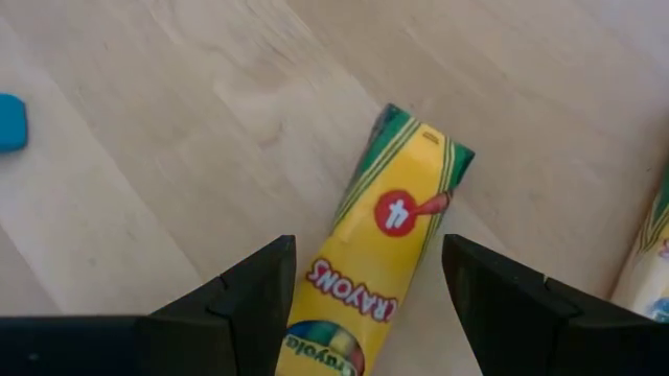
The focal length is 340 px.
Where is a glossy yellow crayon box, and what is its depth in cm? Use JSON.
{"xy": [353, 282], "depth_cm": 10.3}
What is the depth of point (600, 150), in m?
0.13
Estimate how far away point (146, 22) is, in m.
0.14
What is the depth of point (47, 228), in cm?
12.5
